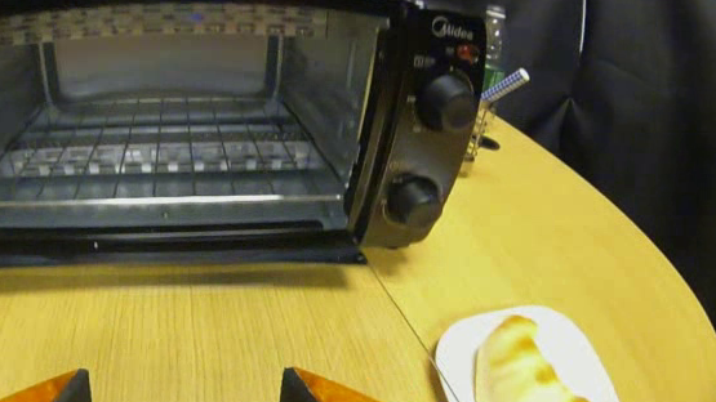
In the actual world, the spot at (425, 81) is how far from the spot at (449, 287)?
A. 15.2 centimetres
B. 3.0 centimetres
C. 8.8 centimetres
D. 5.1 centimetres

A. 15.2 centimetres

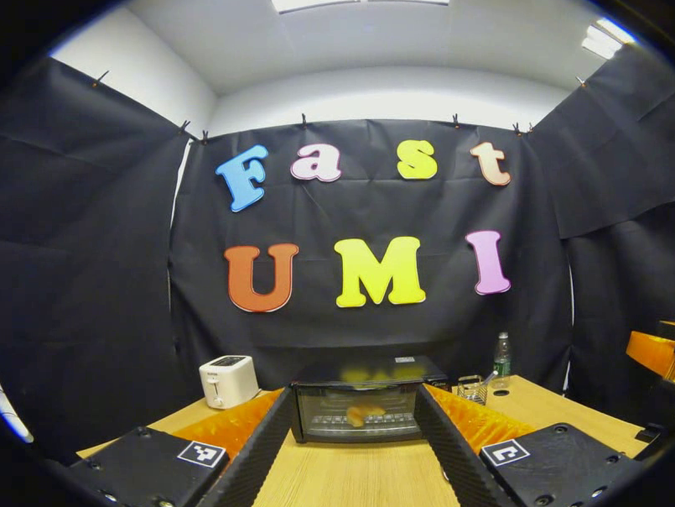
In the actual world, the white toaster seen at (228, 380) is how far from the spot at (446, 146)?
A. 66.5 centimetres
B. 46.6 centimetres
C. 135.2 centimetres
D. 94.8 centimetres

C. 135.2 centimetres

